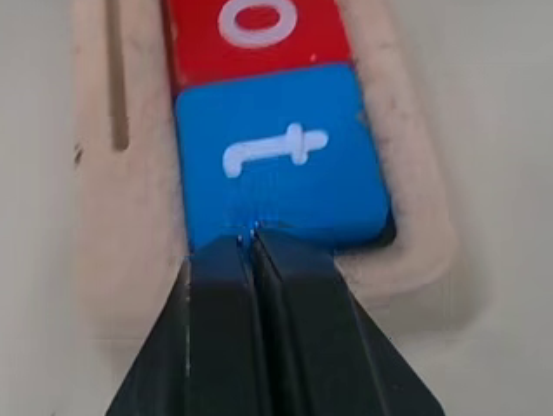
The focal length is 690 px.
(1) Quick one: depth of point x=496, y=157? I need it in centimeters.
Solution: About 12.3 cm.
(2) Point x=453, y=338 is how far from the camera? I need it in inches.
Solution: About 4.3 in.
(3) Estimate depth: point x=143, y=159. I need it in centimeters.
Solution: About 11.4 cm.
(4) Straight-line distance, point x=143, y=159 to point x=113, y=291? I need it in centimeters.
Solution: About 2.3 cm.
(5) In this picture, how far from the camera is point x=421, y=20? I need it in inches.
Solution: About 5.5 in.
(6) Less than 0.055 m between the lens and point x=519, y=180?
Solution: No.
